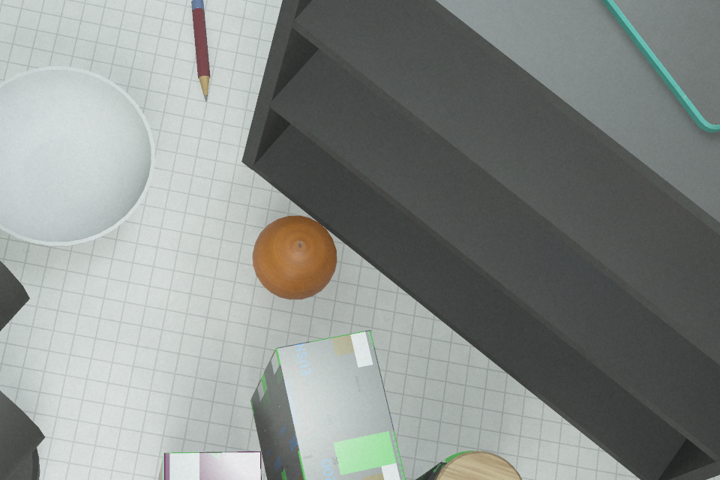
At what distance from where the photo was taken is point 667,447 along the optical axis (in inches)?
47.87

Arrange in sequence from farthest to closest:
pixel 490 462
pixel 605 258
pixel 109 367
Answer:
pixel 109 367 → pixel 490 462 → pixel 605 258

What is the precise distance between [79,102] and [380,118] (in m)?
0.268

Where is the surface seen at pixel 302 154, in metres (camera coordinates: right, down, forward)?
(-0.048, -0.072, 1.240)

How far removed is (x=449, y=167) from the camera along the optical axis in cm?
110.5

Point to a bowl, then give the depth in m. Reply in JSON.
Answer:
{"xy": [70, 156], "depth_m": 1.214}

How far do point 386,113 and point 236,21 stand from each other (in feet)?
0.759

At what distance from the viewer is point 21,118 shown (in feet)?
3.950

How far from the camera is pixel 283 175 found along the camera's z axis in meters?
1.231

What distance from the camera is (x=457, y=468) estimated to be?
1.046m

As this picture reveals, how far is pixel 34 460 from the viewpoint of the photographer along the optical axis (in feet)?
3.636

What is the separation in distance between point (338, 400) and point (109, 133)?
35.0cm

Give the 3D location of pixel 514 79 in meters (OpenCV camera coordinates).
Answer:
(0.103, -0.107, 0.979)

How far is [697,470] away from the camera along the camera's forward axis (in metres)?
1.119

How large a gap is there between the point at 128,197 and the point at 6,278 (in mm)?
207

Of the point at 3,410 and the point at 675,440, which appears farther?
the point at 675,440

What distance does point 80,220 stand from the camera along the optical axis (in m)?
1.194
